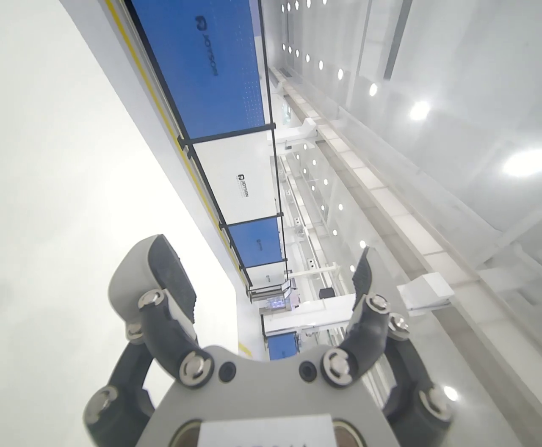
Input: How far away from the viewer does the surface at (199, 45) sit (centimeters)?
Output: About 115.3 centimeters
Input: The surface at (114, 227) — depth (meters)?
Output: About 0.284 meters
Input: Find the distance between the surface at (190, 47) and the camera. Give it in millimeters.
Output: About 1159 millimeters
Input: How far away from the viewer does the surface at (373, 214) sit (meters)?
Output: About 3.703 meters
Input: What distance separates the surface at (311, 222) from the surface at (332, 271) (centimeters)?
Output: About 159.6 centimeters
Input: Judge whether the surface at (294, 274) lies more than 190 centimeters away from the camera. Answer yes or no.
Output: Yes
